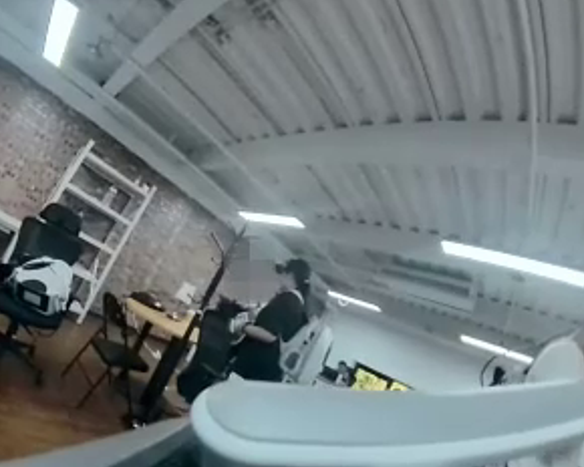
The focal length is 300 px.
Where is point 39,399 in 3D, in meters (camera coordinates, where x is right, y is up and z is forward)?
(-1.597, -1.048, 1.357)

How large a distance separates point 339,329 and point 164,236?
3.529 m

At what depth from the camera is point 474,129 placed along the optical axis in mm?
2066

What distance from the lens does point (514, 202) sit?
2.593 metres

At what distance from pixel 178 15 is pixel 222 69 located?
86.5 centimetres

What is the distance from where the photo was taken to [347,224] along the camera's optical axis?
4.595m

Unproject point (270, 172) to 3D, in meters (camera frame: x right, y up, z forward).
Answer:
(-0.288, 0.874, 4.296)

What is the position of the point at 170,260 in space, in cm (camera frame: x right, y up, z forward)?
(-196.8, -42.1, 464.4)

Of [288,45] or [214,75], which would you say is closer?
[288,45]

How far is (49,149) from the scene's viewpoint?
3.201 metres

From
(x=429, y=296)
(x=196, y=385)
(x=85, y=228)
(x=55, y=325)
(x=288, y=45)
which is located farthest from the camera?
(x=429, y=296)

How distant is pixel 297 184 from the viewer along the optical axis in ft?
14.108

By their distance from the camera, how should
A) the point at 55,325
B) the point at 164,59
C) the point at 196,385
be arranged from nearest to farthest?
the point at 55,325 → the point at 196,385 → the point at 164,59

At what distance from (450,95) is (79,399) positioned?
3457 mm

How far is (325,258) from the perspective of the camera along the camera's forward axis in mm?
5414

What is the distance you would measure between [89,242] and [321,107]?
3276 millimetres

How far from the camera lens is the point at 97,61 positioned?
3.103m

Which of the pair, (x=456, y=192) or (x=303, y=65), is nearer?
(x=303, y=65)

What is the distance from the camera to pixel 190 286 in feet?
9.258

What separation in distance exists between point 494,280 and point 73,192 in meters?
5.647

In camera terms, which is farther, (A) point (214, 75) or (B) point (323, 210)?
(B) point (323, 210)

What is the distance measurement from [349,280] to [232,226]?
2.351 meters

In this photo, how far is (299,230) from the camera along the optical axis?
495.6 cm
